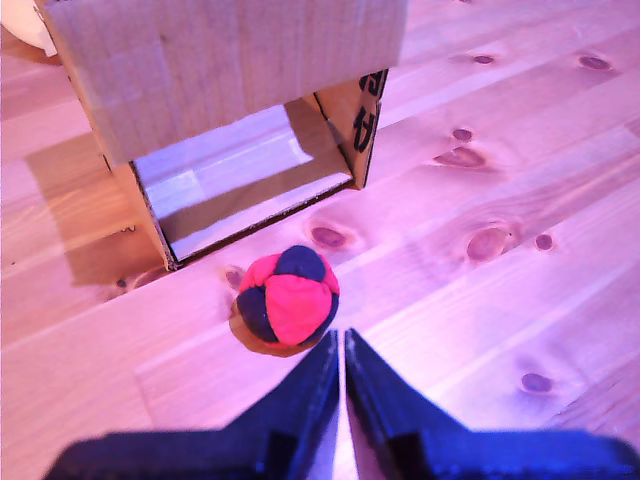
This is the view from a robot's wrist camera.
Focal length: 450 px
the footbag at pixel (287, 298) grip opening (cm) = 6
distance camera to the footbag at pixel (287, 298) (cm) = 23
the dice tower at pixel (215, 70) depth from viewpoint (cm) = 19
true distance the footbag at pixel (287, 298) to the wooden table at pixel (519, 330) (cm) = 15
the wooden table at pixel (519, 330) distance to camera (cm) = 28
